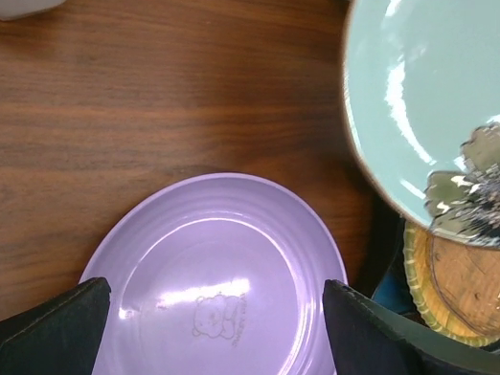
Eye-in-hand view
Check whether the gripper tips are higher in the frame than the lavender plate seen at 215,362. Yes
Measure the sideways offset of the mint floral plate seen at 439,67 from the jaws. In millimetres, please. Right: 115 millimetres
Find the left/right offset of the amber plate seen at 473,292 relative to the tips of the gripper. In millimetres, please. Right: 222 millimetres
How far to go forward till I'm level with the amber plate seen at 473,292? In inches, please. 3.7 inches
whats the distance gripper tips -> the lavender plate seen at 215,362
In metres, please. 0.129 metres
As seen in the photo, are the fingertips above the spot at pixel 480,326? Yes
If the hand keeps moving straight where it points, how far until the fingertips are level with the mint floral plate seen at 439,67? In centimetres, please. 10.9 centimetres
